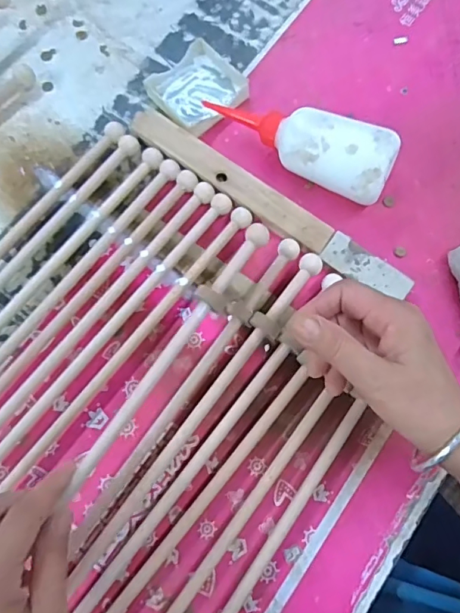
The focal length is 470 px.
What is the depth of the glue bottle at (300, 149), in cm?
41.5
